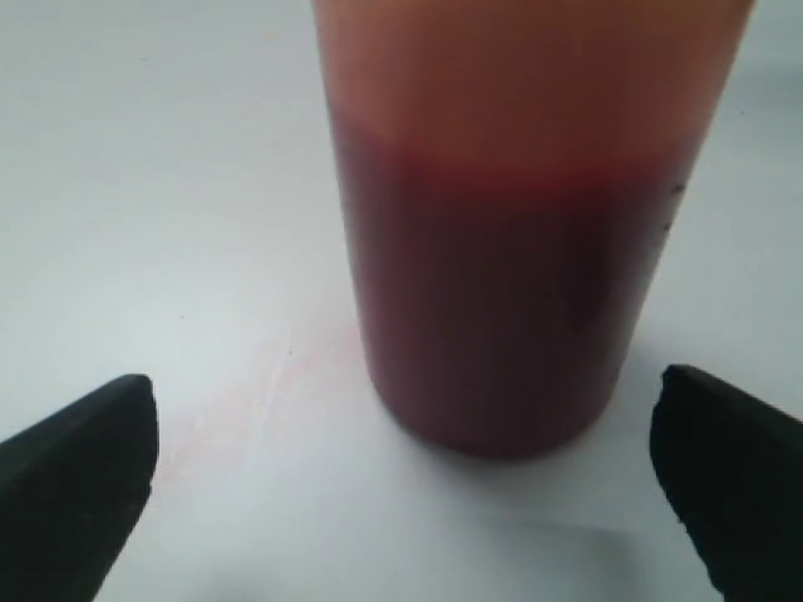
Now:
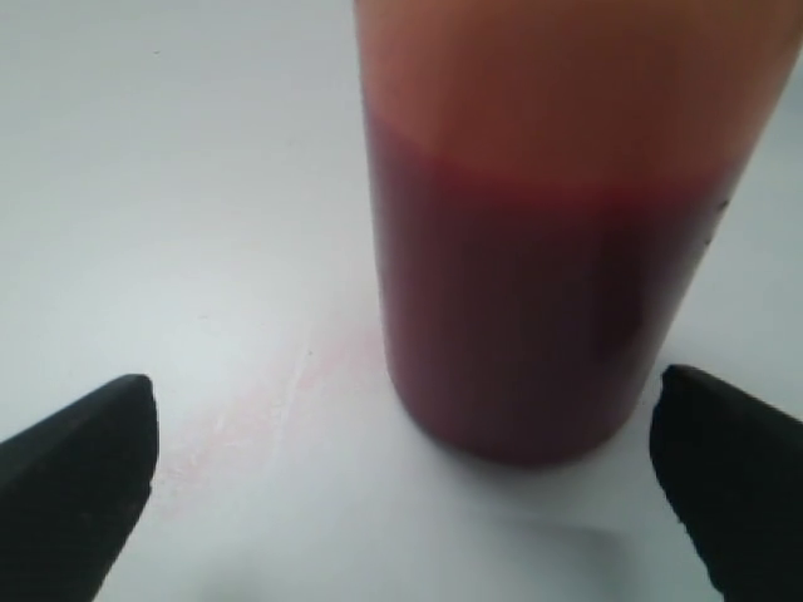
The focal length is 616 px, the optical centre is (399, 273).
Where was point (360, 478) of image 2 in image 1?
[341, 476]
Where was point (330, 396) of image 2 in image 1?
[312, 394]
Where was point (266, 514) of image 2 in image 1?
[245, 513]
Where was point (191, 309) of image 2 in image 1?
[173, 308]
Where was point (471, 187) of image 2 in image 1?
[435, 178]
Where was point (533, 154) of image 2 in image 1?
[494, 143]
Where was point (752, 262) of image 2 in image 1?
[736, 255]
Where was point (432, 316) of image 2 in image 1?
[405, 310]
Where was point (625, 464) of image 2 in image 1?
[606, 458]
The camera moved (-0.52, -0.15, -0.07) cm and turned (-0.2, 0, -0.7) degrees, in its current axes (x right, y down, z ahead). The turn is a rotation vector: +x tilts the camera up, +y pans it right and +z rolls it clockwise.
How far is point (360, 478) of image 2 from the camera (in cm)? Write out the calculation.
In image 1: (341, 476)
Lens distortion: small
Without the rotation = (341, 476) rotated by (0.2, 0, 0.7) degrees = (339, 473)
Parallax in x = 339 - 360 = -21 px
Pixels from centre = 339 - 399 = -60 px
Depth = (focal length * move right - pixels from centre * move ahead) / parallax = (616 * (-0.52) - (-60) * (-0.07)) / (-21) = (-320.32 - 4.2) / (-21) = -324.52 / (-21) = 15.5 cm
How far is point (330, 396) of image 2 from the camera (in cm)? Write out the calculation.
In image 1: (312, 394)
Lens distortion: small
Without the rotation = (312, 394) rotated by (0.2, 0, 0.7) degrees = (311, 391)
Parallax in x = 311 - 330 = -19 px
Pixels from centre = 311 - 399 = -88 px
Depth = (focal length * move right - pixels from centre * move ahead) / parallax = (616 * (-0.52) - (-88) * (-0.07)) / (-19) = (-320.32 - 6.16) / (-19) = -326.48 / (-19) = 17.2 cm
